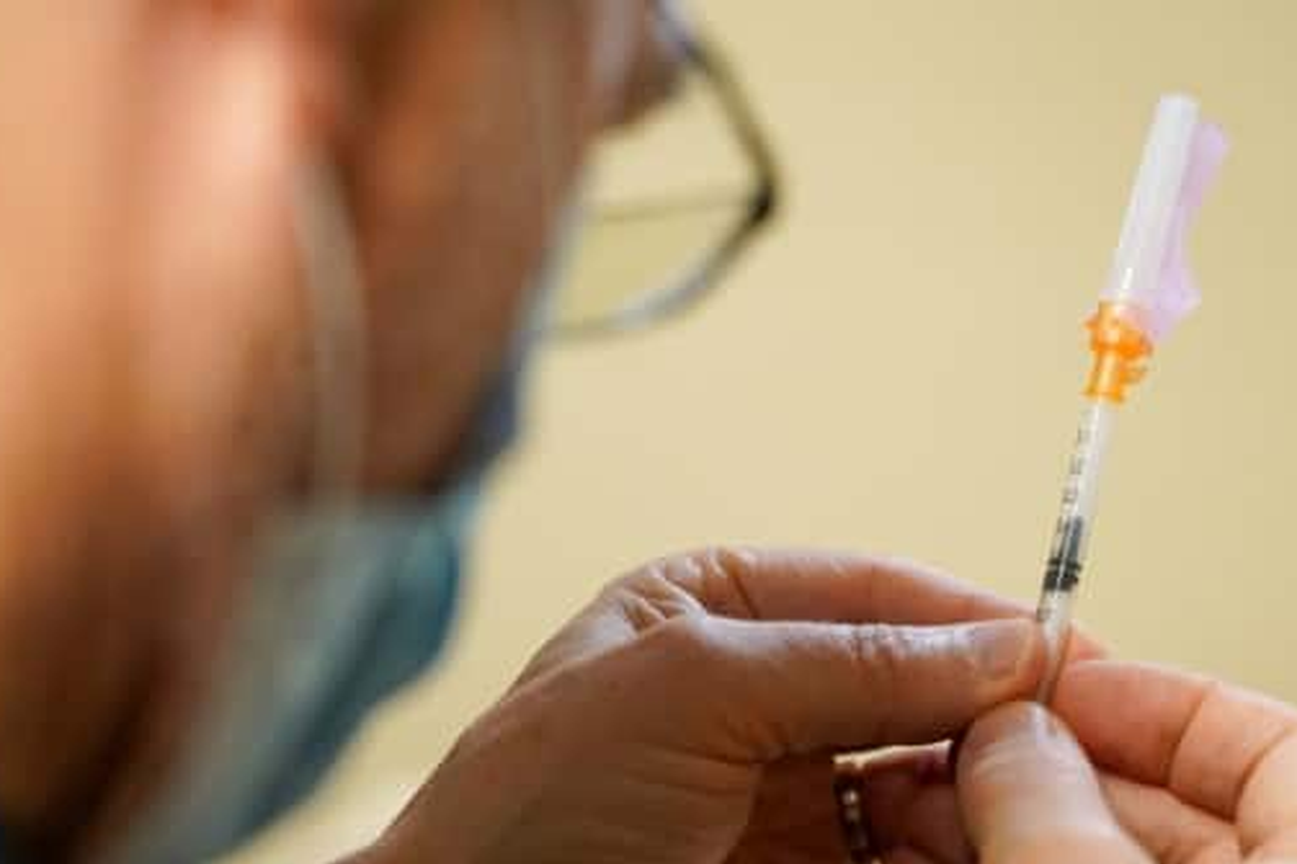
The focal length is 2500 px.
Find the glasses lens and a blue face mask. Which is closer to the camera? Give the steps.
Glasses lens: pixel (658, 215), depth ≈ 46.5 cm
Blue face mask: pixel (308, 669), depth ≈ 40.3 cm
Compare the depths: 40.3 < 46.5
Closer: blue face mask
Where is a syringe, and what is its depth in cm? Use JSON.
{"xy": [1128, 339], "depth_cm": 51.0}
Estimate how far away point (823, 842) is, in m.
0.58
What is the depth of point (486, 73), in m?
0.37
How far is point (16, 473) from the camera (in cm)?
34.7
